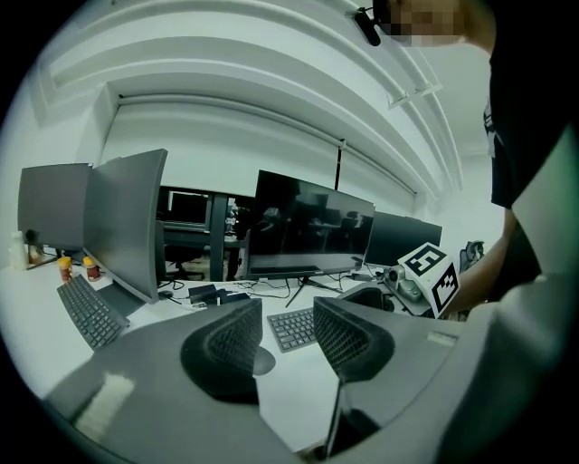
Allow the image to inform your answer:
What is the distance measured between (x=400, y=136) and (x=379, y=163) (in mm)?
355

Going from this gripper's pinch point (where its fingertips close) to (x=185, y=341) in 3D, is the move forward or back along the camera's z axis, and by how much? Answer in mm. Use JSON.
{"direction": "back", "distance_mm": 66}

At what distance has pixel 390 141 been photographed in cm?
102.8

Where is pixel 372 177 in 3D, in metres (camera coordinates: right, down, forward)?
(0.863, -0.569, 1.242)

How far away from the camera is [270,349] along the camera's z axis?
0.930 ft

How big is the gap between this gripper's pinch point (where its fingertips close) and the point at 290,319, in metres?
0.359

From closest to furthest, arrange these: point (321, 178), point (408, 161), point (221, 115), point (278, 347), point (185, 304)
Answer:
point (278, 347) → point (185, 304) → point (221, 115) → point (321, 178) → point (408, 161)

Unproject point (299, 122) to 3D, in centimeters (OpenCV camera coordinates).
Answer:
(7.4, -76.8, 81.2)

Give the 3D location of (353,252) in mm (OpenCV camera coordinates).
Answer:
(326, 105, 656)

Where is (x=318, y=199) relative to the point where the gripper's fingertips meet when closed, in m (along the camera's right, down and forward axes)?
(0.104, -0.175, 0.395)

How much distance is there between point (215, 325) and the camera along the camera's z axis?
6.4 centimetres

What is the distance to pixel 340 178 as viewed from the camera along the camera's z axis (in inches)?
42.29

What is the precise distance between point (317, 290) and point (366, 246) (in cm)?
36.3

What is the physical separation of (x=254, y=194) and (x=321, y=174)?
0.540 meters

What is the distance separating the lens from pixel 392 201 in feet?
4.807

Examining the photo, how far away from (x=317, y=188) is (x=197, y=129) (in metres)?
0.808

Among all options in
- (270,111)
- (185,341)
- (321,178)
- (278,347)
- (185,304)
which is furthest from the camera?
(321,178)

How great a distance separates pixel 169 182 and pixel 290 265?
0.813 meters

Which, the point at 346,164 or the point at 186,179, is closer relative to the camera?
the point at 186,179

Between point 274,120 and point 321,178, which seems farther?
point 321,178

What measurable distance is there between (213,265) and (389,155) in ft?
5.700

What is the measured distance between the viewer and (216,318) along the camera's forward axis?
70 mm

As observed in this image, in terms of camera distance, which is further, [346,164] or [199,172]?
[346,164]

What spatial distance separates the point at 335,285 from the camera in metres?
0.693

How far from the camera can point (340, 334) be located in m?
0.063

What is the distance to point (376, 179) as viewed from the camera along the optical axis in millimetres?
1278

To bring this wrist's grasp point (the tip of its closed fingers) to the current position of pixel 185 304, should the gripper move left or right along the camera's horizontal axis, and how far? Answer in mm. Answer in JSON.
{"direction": "left", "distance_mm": 334}
